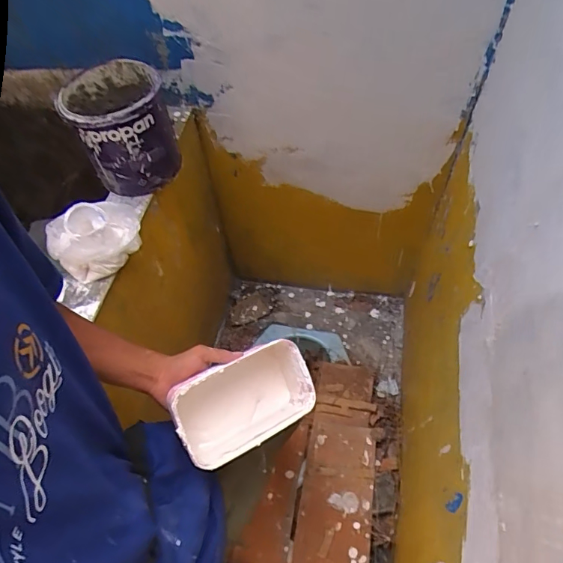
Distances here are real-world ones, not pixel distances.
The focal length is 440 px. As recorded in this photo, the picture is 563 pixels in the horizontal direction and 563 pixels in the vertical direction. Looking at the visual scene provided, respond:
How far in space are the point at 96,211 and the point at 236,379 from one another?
391 millimetres

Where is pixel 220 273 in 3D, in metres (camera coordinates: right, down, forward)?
(-0.195, -0.025, 1.389)

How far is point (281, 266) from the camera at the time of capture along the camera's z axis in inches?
59.72

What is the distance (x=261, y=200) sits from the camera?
123.8 centimetres

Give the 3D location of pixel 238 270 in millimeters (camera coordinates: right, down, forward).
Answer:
(-153, -38, 1543)

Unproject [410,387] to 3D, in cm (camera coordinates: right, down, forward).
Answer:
(39.6, 32.6, 134.4)

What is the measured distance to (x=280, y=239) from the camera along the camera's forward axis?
4.616 feet

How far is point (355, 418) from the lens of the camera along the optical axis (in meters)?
1.282

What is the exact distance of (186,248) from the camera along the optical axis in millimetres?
1092

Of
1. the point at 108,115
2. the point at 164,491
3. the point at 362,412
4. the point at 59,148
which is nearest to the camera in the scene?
the point at 164,491

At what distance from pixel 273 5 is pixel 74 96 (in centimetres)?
44.9

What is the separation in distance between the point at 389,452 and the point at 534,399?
0.811 metres

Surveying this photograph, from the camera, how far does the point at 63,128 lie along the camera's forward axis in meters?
1.120

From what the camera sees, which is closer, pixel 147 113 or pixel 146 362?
pixel 146 362

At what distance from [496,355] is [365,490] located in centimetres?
71.7

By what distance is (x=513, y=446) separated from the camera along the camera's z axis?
0.526 meters

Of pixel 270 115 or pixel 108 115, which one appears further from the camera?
pixel 270 115

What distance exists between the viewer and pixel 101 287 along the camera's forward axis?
2.500 ft

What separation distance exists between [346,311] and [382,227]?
1.159ft

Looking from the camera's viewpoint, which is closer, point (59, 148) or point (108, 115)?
point (108, 115)

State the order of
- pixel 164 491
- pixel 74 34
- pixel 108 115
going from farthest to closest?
pixel 74 34
pixel 108 115
pixel 164 491

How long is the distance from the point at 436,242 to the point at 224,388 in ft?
2.673

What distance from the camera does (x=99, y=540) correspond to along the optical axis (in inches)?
14.21
